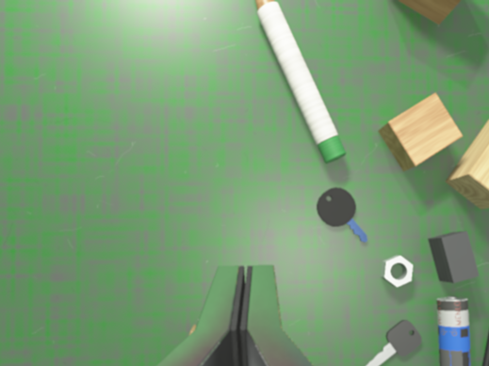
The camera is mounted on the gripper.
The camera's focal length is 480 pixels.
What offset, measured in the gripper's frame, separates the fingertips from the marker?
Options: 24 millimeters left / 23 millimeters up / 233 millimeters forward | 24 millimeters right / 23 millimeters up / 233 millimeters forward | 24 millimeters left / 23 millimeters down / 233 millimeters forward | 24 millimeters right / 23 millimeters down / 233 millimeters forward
24 millimeters right / 23 millimeters up / 233 millimeters forward
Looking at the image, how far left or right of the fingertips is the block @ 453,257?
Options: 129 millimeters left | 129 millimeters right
129 millimeters right
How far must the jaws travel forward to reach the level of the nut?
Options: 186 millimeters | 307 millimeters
186 millimeters
